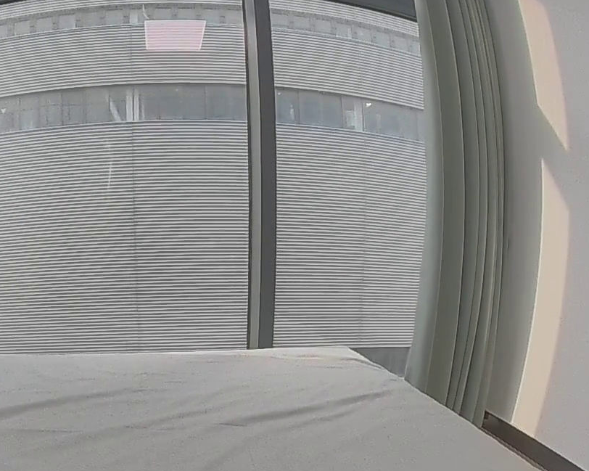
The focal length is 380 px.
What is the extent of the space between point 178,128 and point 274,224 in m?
0.57

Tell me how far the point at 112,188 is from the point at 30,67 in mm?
660

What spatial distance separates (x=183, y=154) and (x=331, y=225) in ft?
2.20

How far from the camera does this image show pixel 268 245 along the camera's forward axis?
59.97 inches

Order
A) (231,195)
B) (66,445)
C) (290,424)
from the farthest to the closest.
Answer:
(231,195) > (290,424) > (66,445)

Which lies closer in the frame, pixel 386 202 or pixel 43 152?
pixel 43 152

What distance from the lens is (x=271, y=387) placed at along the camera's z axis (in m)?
1.01

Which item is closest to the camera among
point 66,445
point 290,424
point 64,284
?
point 66,445

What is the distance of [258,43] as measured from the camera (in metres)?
1.56

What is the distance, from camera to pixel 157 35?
1554 millimetres

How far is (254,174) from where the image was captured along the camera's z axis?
1.58 meters

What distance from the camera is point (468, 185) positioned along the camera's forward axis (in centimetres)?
171.1

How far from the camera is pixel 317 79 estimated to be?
1.68m

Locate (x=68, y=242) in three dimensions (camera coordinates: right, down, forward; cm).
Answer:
(-89.1, -1.3, 135.0)

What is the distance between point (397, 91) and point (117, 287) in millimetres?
1523

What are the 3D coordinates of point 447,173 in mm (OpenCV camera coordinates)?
(657, -282, 1691)

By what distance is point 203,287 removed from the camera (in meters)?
1.55

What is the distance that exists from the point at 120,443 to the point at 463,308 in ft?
5.02

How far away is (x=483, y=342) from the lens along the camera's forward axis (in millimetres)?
1669

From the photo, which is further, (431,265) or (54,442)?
(431,265)

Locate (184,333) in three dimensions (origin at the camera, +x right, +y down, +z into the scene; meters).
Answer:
(-0.453, 0.402, 1.503)

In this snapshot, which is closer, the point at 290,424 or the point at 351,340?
the point at 290,424

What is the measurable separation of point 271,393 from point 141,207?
93.9 cm
